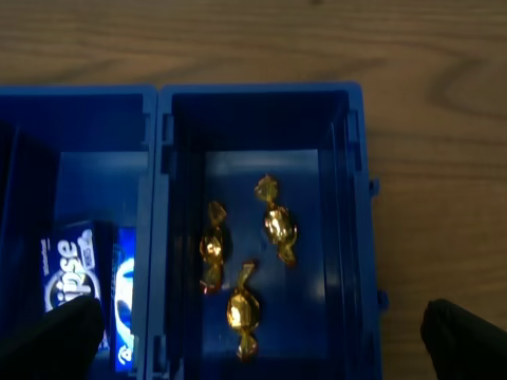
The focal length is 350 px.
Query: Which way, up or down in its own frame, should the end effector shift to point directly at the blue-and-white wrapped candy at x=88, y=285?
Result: Down.
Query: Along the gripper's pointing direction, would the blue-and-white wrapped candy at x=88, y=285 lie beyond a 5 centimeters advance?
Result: Yes
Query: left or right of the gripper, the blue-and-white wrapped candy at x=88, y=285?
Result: Left.
